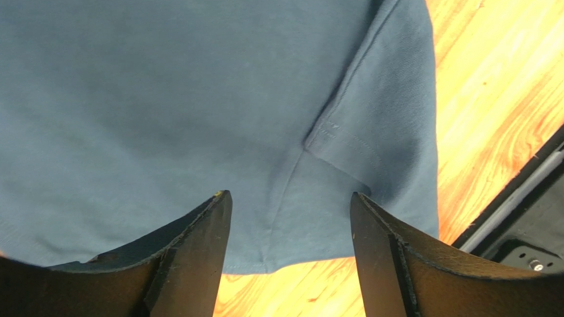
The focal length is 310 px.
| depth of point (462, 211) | 0.251 m |
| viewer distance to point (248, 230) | 0.233 m |
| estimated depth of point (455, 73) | 0.189 m |
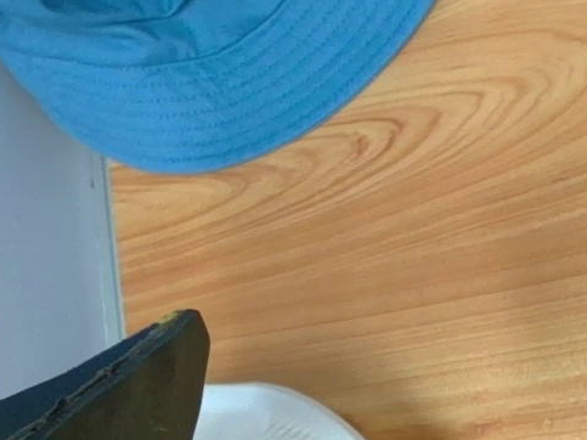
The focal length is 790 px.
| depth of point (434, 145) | 0.312 m |
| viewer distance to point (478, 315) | 0.294 m |
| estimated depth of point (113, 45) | 0.369 m |
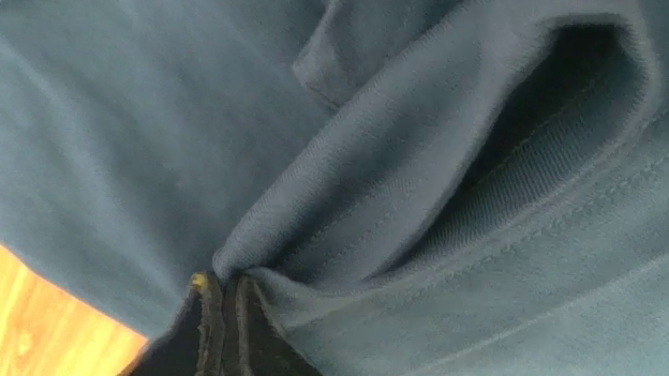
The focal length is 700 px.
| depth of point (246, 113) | 0.165 m |
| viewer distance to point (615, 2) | 0.117 m |
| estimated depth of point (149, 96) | 0.167 m |
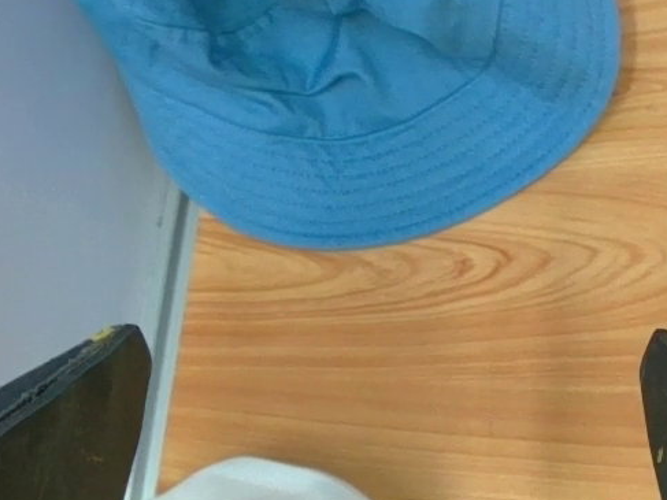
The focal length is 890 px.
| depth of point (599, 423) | 0.334 m |
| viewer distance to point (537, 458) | 0.341 m |
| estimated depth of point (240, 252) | 0.429 m |
